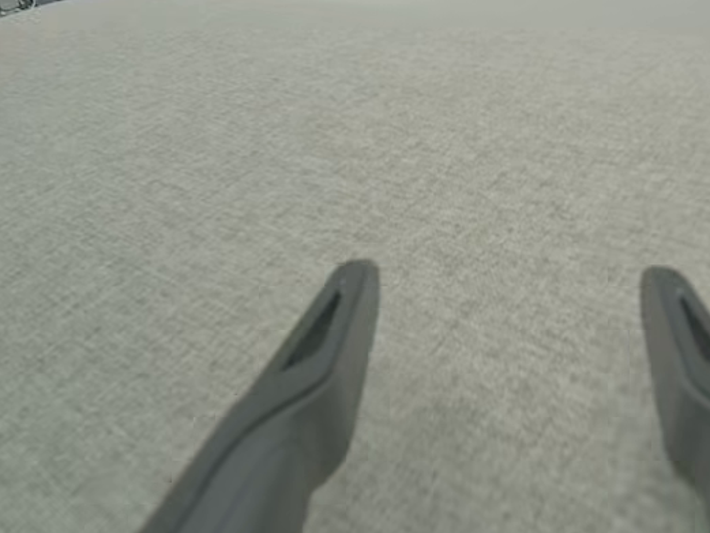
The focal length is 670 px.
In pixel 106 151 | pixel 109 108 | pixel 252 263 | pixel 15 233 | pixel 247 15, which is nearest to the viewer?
pixel 252 263

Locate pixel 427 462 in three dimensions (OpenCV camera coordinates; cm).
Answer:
(1.1, 3.1, 10.5)

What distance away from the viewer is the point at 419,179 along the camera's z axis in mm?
173

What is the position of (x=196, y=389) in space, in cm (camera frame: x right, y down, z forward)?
(-2.8, 2.2, 13.3)

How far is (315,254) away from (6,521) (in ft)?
0.240

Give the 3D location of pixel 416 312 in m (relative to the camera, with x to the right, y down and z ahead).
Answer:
(0.012, 0.009, 0.132)

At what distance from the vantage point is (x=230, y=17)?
14.21 inches

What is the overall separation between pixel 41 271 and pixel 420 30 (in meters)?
0.174

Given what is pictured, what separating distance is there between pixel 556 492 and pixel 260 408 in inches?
1.74

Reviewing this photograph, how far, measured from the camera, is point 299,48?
292 mm

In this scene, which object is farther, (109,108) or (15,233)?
(109,108)

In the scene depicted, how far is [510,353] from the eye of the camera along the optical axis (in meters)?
0.117

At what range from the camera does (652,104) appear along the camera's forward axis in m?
0.181

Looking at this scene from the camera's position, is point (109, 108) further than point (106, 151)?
Yes

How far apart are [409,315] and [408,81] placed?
12.5 centimetres

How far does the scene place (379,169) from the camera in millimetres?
183

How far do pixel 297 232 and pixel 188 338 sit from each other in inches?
1.45

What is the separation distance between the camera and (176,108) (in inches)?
10.07

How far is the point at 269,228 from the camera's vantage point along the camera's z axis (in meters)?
0.172

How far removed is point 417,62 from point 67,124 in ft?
0.417

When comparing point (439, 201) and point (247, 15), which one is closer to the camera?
point (439, 201)

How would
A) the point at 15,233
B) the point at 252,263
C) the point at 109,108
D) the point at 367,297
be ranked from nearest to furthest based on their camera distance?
the point at 367,297, the point at 252,263, the point at 15,233, the point at 109,108

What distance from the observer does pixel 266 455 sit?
0.077 meters
